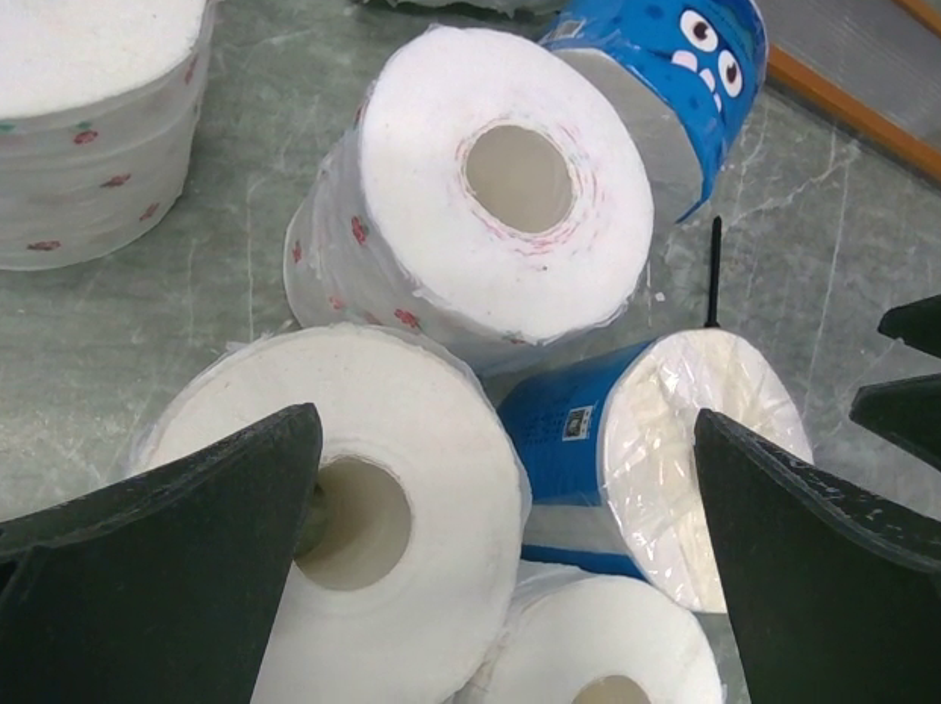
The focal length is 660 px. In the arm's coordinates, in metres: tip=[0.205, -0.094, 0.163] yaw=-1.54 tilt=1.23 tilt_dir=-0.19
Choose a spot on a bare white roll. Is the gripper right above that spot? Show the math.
Bare white roll: pixel (49, 67)
Where the gripper would land: (415, 444)
Gap right in the picture ≈ -0.102 m
Gap up in the picture ≈ 0.078 m
Picture right, in the arm's axes = (cos(yaw), sin(yaw)) = (cos(-1.54), sin(-1.54)) = (0.031, -1.000)
Picture up, in the arm's axes = (-sin(yaw), cos(yaw)) = (1.000, 0.031)
Move = gap right * picture right + gap up * picture up = -0.102 * (0.031, -1.000) + 0.078 * (1.000, 0.031) = (0.075, 0.104) m
Goal = tip + move = (0.205, -0.094) + (0.075, 0.104) = (0.280, 0.010) m
Distance to move = sqrt(0.075^2 + 0.104^2) = 0.128 m
Lined up (within 0.02 m)? 0.128 >= 0.02, so no
